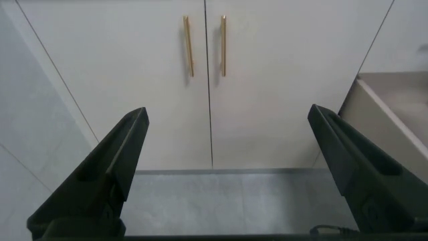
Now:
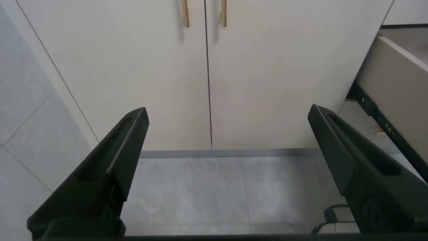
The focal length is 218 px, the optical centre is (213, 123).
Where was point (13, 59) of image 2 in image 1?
[42, 103]
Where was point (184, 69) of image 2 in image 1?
[189, 106]
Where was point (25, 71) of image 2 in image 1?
[51, 111]
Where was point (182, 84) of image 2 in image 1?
[186, 117]
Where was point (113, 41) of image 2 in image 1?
[127, 85]
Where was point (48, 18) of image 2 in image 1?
[72, 68]
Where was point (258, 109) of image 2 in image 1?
[254, 136]
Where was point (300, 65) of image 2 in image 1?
[290, 103]
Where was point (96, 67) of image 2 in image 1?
[111, 104]
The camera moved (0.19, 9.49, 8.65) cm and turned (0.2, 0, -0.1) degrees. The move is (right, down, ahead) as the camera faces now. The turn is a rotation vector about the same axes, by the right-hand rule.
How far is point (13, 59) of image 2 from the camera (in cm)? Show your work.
Same point in image 1: (42, 103)
Lens distortion: too large to triangulate
Depth by eye ≈ 49.5 cm
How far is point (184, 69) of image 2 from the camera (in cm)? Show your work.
Same point in image 1: (189, 106)
Lens distortion: small
With the camera's turn undone = (189, 106) rotated by (-0.2, 0, 0.1) degrees = (189, 107)
Disparity in y = 107 - 69 = 38 px
Pixels from centre = 107 - 123 = -16 px
Depth = (focal length * move down - pixels from centre * move ahead) / disparity = (218 * 9.49 - (-16) * 8.65) / 38 = (2068.82 - (-138.4)) / 38 = 2207.22 / 38 = 58.1 cm
